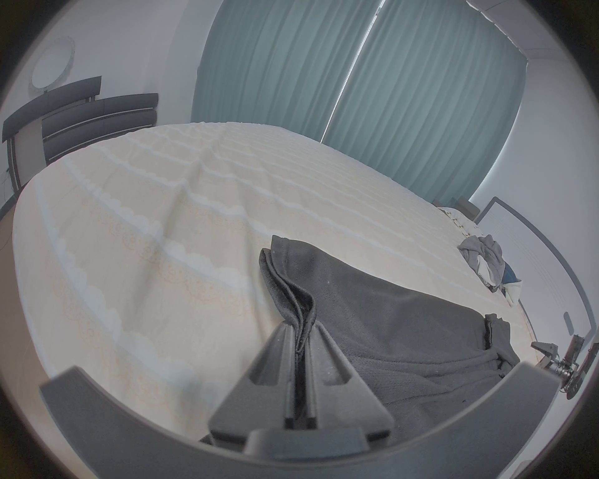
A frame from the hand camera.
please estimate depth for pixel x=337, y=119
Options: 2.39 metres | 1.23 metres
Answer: 1.23 metres
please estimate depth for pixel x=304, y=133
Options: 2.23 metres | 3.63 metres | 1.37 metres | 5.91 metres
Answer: 1.37 metres
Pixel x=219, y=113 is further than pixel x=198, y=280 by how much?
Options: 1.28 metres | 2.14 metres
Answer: 1.28 metres
